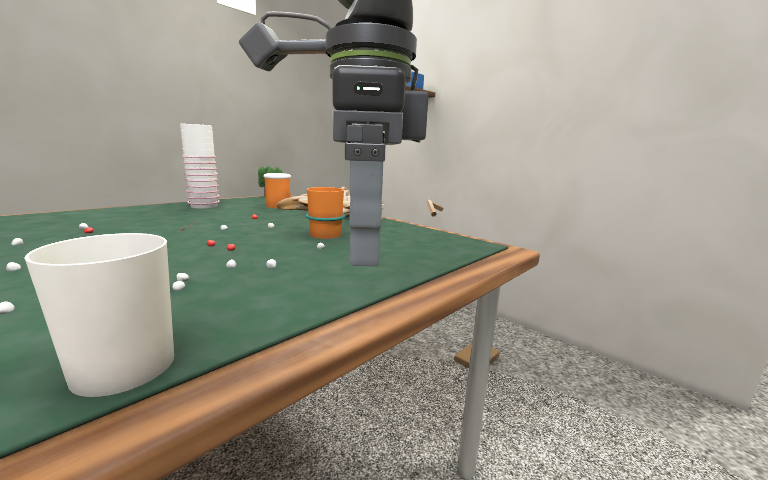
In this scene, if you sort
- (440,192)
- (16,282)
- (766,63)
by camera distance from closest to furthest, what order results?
(16,282), (766,63), (440,192)

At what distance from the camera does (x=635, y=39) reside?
56.88 inches

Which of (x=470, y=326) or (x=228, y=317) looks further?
(x=470, y=326)

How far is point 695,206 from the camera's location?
140.0cm

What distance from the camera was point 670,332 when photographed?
1.525m

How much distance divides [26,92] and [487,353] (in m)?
2.482

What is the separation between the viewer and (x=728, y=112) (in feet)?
4.240

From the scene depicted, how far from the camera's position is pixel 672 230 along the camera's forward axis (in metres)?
1.463

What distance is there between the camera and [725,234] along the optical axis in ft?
4.436

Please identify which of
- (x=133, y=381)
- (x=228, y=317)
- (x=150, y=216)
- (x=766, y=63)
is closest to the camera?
(x=133, y=381)

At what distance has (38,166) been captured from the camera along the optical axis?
181.6 cm

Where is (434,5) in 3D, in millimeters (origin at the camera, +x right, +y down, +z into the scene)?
(305, -1418, 2063)

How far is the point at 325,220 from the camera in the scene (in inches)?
33.87

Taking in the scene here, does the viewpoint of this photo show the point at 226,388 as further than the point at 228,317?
No

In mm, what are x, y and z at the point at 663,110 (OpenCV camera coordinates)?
(1163, -539, 1420)

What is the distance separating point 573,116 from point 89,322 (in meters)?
1.912

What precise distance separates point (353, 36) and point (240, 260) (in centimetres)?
56.8

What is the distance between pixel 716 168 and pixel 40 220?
230.9 centimetres

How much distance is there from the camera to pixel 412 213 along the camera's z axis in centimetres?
244.8

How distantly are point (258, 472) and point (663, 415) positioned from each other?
1525 mm

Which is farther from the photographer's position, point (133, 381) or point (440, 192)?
point (440, 192)

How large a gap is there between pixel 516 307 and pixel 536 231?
0.473m

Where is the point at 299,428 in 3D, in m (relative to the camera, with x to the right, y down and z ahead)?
(-0.302, 0.675, 1.221)
